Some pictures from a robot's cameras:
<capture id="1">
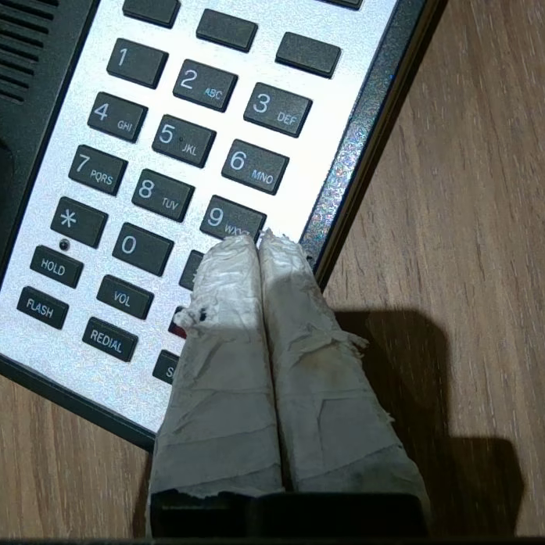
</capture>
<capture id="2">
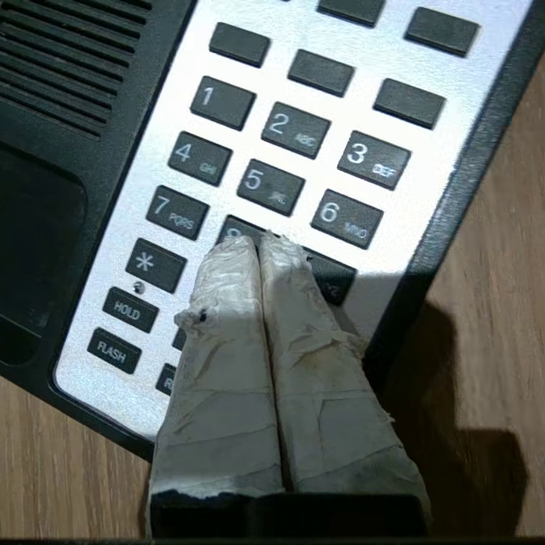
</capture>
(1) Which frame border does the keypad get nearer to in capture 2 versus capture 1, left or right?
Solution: right
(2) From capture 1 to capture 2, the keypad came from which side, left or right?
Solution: left
